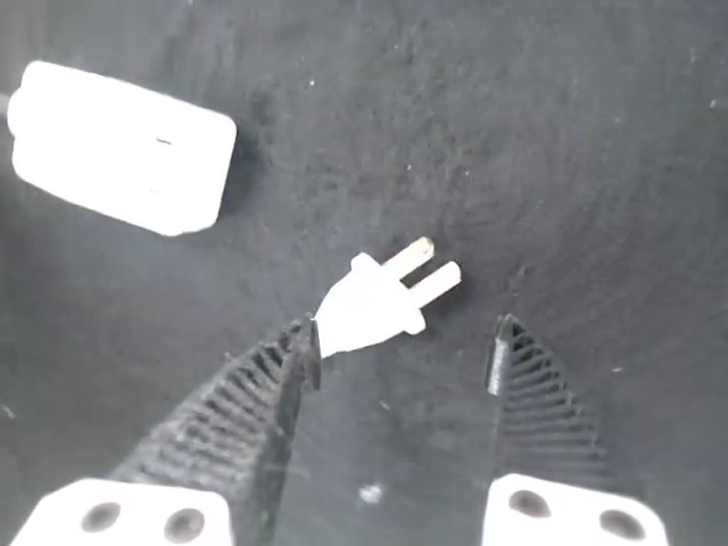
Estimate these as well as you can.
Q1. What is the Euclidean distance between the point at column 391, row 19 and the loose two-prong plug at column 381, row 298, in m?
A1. 0.069 m

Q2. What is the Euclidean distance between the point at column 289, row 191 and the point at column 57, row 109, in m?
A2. 0.058 m

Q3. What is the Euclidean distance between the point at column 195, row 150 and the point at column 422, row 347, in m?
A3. 0.077 m

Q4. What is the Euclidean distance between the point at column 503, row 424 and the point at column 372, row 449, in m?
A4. 0.062 m

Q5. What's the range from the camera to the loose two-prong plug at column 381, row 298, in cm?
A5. 13.0 cm

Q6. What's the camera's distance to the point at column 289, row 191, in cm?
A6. 13.8 cm

